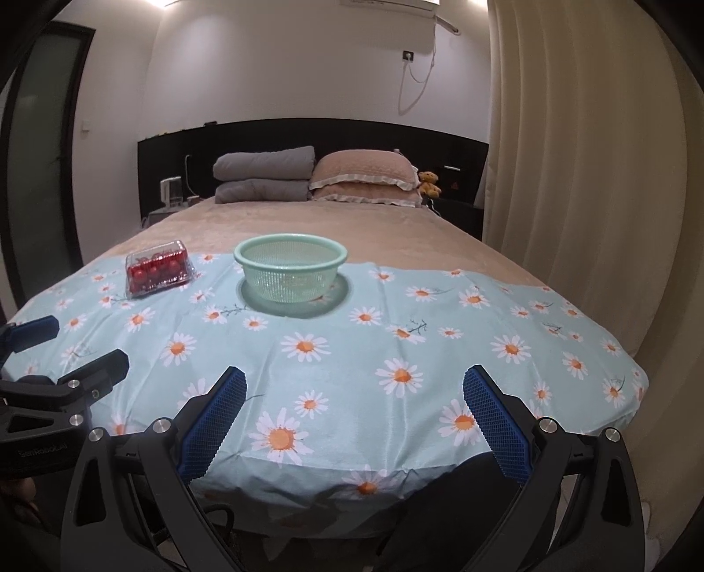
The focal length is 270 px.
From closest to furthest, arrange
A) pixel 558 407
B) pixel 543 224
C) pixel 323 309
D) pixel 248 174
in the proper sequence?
pixel 558 407 → pixel 323 309 → pixel 543 224 → pixel 248 174

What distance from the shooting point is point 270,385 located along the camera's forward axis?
0.964 ft

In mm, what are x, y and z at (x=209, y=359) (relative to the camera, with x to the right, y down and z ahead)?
(-184, 87, 312)

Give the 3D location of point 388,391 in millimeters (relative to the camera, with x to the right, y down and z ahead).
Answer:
(44, 114, 298)

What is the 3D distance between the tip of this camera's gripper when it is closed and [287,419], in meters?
0.179

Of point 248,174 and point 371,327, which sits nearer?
point 371,327

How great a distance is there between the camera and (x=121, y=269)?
0.540 metres

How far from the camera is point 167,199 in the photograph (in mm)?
1591

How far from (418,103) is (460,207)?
0.917m

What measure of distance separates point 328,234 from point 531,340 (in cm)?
67.5

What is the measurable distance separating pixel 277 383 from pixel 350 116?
2.044m

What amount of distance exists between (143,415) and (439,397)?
358 millimetres

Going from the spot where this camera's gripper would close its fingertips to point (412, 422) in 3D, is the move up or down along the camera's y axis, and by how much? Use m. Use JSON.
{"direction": "down", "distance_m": 0.103}

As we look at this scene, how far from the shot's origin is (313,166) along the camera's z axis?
1518 millimetres

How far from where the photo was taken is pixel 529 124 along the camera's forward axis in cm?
111.0

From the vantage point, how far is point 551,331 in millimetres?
402

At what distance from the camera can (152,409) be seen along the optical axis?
0.237 meters

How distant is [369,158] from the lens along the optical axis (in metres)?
1.552

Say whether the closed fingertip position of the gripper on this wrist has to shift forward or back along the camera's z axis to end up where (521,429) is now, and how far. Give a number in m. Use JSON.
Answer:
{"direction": "back", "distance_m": 0.064}

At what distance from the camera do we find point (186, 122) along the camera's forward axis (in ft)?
5.326

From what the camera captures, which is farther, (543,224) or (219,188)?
(219,188)

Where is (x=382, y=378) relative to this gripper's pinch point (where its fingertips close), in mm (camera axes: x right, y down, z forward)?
(37, 67, 187)

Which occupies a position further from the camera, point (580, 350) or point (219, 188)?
point (219, 188)

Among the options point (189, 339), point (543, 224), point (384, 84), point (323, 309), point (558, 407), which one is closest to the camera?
point (558, 407)

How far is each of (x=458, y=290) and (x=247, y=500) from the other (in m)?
0.511

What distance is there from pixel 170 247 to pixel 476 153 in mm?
2213

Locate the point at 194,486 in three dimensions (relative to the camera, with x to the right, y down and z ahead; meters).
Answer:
(-0.175, 0.216, 0.206)
